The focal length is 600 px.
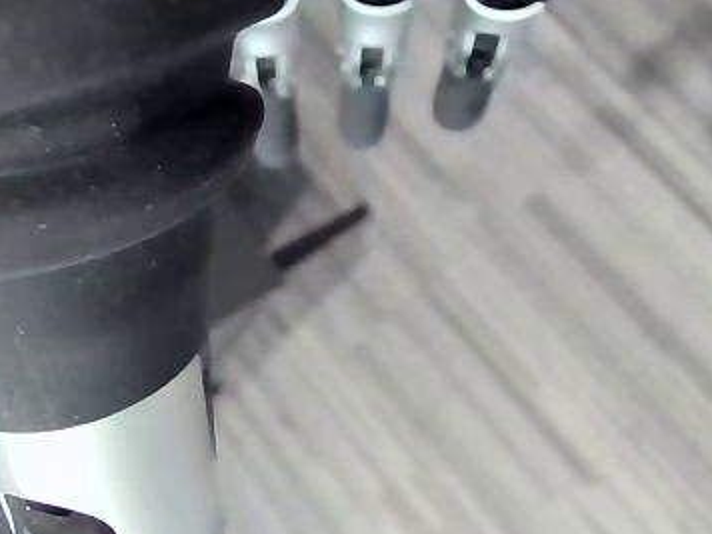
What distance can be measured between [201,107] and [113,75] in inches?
0.48

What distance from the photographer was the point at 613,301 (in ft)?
2.34

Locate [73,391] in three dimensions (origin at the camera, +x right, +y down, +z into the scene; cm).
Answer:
(-2.9, 1.3, 6.2)

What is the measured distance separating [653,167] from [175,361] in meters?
0.65

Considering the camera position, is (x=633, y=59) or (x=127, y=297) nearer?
(x=127, y=297)

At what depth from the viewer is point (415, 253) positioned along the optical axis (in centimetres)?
86.7

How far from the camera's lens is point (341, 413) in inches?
45.47

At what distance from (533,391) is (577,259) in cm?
21.8

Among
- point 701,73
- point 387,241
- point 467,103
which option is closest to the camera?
point 467,103

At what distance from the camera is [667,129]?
59.8 cm

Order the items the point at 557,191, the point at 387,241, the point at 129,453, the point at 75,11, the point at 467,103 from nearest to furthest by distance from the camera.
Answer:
the point at 75,11 < the point at 129,453 < the point at 467,103 < the point at 557,191 < the point at 387,241

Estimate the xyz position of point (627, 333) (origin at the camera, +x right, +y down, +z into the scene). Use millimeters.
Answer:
(310, 74, 722)

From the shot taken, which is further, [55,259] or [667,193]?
[667,193]

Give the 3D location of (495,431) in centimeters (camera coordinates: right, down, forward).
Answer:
(20.3, 23.9, 92.4)

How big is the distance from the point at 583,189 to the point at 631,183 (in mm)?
49

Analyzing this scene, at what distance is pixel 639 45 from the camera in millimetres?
577

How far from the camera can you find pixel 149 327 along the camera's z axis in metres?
0.06

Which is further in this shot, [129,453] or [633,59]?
[633,59]

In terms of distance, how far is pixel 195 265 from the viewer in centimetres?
6.8

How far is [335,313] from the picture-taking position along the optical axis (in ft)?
3.40

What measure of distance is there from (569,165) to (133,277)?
2.213 ft

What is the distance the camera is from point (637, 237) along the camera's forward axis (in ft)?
2.17

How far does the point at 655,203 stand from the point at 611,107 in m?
0.11
